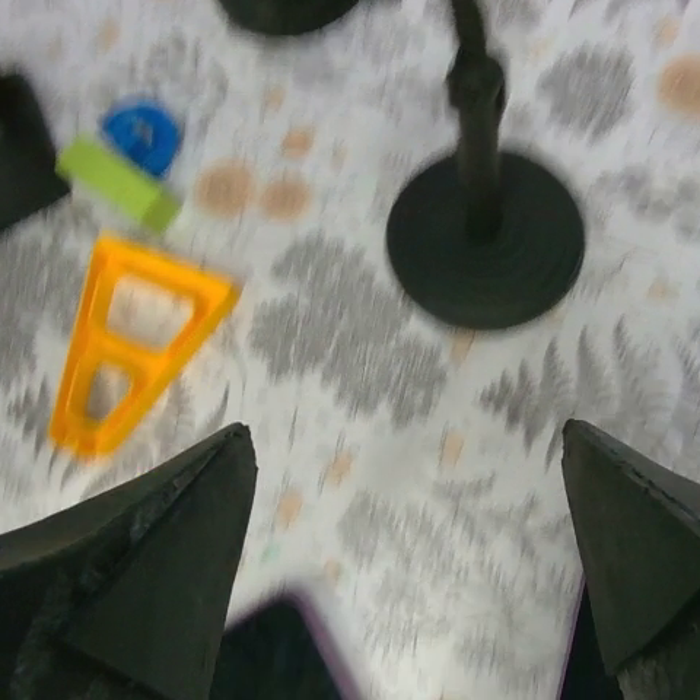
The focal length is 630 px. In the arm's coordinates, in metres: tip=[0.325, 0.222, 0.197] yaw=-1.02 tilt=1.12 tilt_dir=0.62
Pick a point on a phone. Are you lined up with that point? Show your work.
Phone: at (274, 667)
Where the gripper would land if it went straight down: (465, 478)
Offset right in the picture ≈ -0.098 m
Offset up in the picture ≈ -0.095 m
Picture right, in the arm's axes = (cos(yaw), sin(yaw)) = (cos(-1.02), sin(-1.02)) = (0.523, -0.852)
Picture up, in the arm's axes = (-sin(yaw), cos(yaw)) = (0.852, 0.523)
Move = offset right × picture right + offset up × picture up = -0.098 × (0.523, -0.852) + (-0.095) × (0.852, 0.523) = (-0.132, 0.034) m
Goal = tip + move = (0.325, 0.222) + (-0.132, 0.034) = (0.193, 0.256) m
Length of the move = √((-0.132)² + 0.034²) = 0.136 m
Lined up (within 0.02 m)? 0.136 ≥ 0.02, so no
